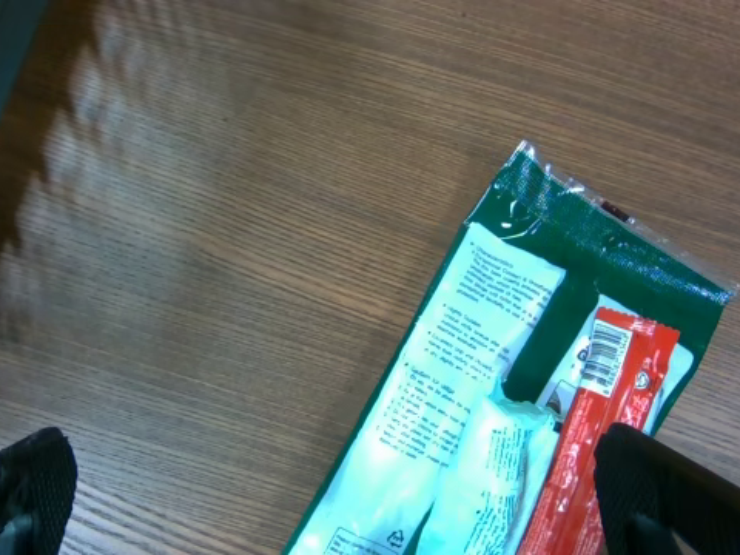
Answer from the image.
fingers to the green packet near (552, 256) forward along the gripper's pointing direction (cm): 15.5
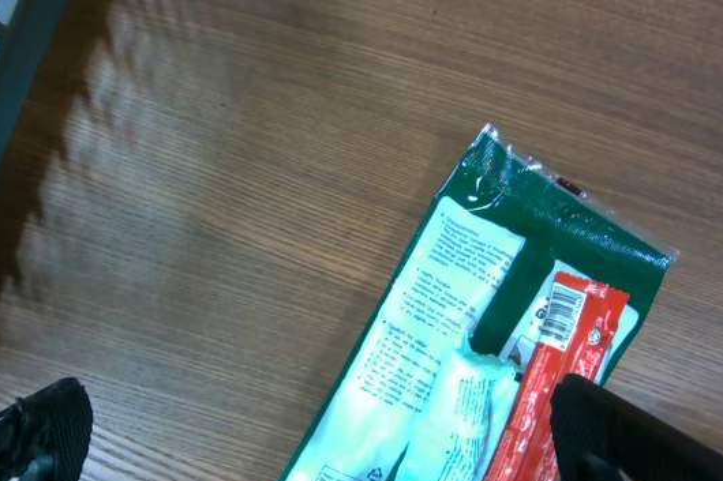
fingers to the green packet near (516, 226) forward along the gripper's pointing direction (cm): 15.5
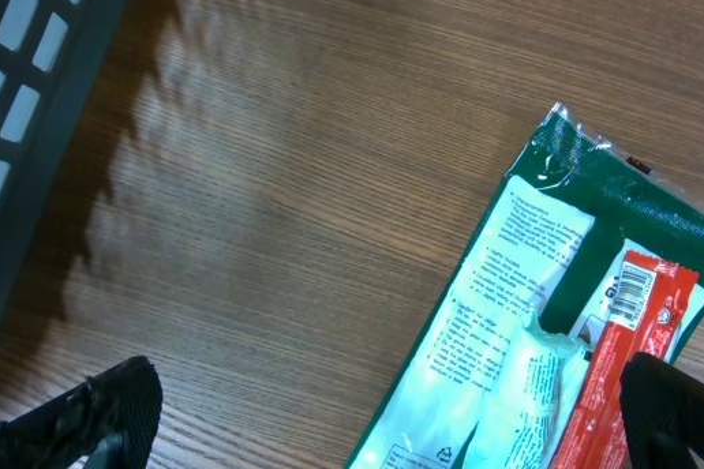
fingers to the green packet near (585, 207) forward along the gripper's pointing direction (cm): 15.4
